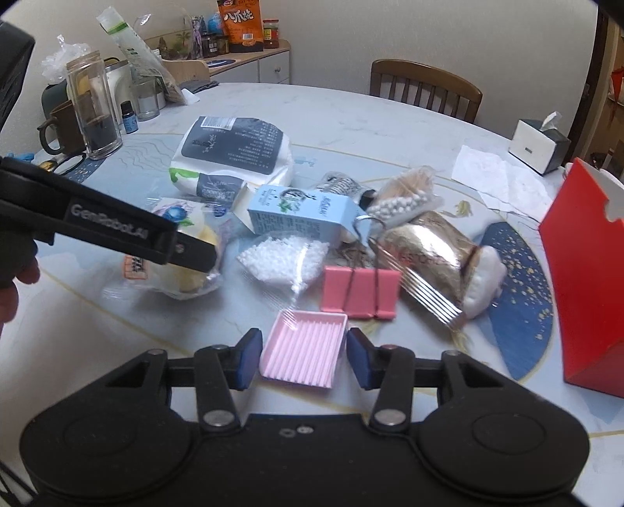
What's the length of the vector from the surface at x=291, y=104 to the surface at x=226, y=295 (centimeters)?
roughly 42.1 centimeters
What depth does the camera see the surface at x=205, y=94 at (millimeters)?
roughly 543 millimeters
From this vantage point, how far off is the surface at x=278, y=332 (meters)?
roughly 0.153 meters
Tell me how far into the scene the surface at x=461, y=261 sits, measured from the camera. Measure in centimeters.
roughly 17.4 centimeters
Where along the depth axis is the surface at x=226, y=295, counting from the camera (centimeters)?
roughly 20.1 centimeters
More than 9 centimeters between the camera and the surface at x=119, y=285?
yep
